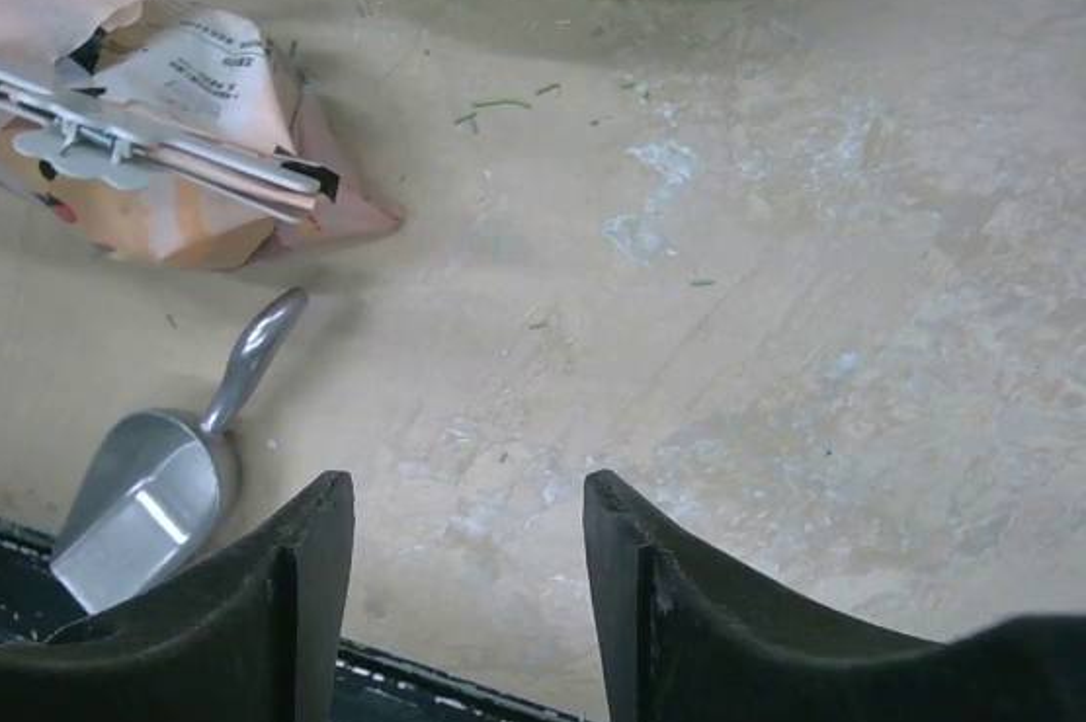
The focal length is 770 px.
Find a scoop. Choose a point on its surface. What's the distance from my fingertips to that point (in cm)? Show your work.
Where the fingertips would meet: pixel (468, 484), depth ~ 15.0 cm
Scoop: pixel (159, 484), depth ~ 45.6 cm
Forward = object depth - fingertip depth = 45.6 - 15.0 = 30.6 cm
Right of the fingertips ~ -18.7 cm
Down from the fingertips ~ 3.3 cm
Straight-line distance = sqrt(forward**2 + right**2 + down**2) = sqrt(30.6**2 + (-18.7)**2 + 3.3**2) = 36.0 cm
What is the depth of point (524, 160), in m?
0.383
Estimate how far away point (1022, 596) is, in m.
0.339
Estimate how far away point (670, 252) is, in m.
0.368
